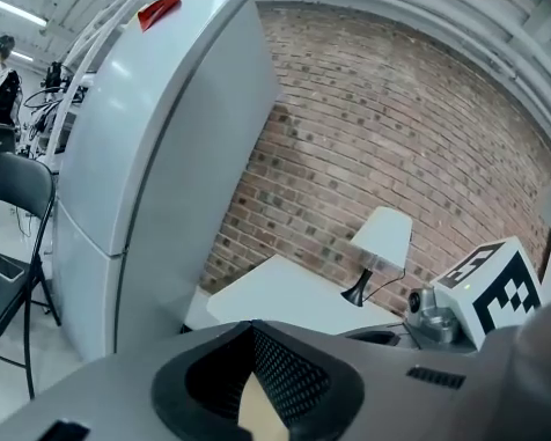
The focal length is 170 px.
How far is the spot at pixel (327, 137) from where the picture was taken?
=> about 0.808 metres
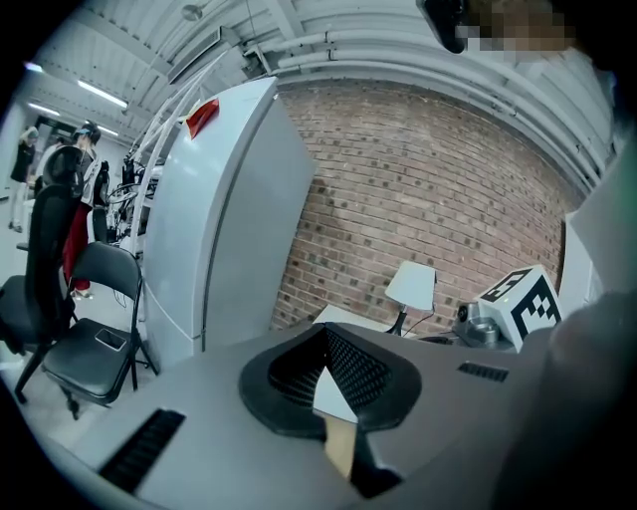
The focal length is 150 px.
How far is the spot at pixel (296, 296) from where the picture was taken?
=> about 0.898 metres
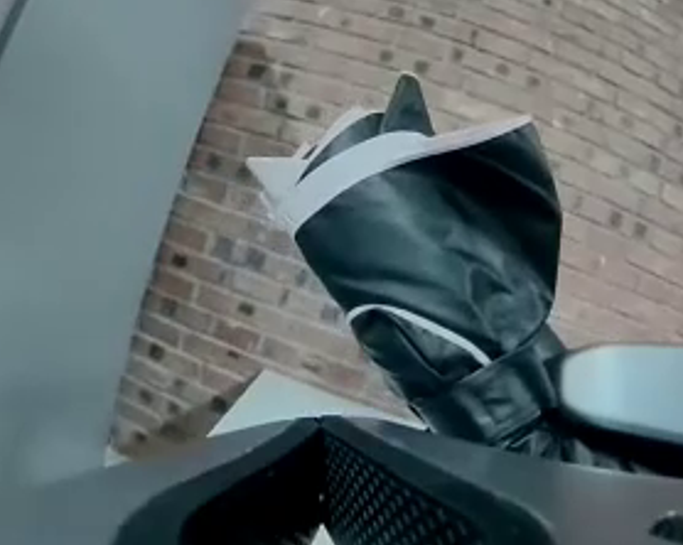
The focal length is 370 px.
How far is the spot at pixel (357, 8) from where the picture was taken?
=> about 0.749 metres
